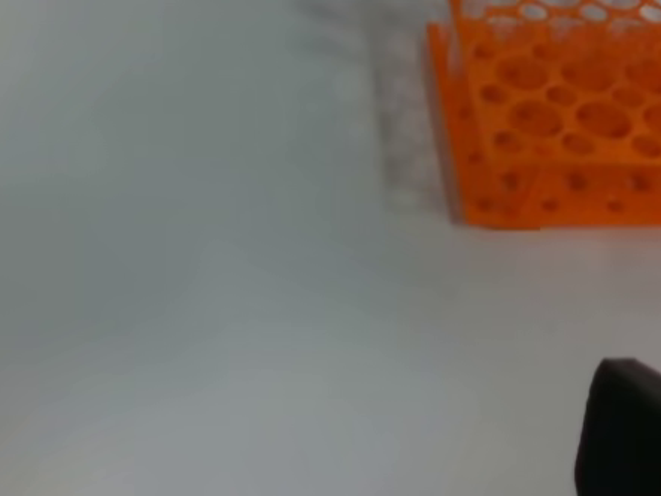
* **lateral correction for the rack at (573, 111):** Right
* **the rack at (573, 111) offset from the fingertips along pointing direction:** 356 mm
